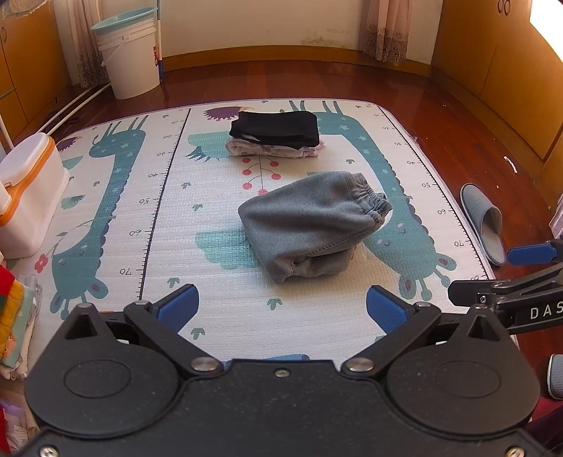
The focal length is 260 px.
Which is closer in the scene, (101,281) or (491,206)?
(101,281)

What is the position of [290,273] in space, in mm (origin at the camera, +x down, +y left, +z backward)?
(81, -13, -451)

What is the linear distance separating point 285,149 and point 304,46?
1070mm

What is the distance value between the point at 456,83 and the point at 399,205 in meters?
1.254

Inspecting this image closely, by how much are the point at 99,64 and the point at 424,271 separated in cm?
180.6

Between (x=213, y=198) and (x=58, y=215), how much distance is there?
19.80 inches

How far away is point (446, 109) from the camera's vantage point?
1072 millimetres

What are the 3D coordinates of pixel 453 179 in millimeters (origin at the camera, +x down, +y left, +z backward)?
(-153, -546, -702)

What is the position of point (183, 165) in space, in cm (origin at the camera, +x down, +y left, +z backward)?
(-17.2, 28.0, -68.7)

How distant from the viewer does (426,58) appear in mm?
1317

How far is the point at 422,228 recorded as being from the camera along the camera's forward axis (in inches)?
22.22

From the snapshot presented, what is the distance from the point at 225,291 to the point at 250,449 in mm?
447

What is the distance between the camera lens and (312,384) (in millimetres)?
54

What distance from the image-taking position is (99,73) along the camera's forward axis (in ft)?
3.522

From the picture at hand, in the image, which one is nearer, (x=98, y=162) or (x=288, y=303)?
(x=288, y=303)

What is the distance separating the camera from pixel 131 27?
0.798 metres

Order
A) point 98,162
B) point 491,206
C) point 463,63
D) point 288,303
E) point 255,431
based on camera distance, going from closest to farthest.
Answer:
point 255,431
point 288,303
point 491,206
point 98,162
point 463,63

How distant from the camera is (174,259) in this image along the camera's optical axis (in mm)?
501

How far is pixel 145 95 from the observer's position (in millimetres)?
1073

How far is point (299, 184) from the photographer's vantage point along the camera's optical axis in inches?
19.62

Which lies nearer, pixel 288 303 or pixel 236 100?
pixel 288 303

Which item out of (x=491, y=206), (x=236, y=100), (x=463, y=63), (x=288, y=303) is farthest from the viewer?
(x=463, y=63)

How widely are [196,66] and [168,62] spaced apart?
0.610 ft
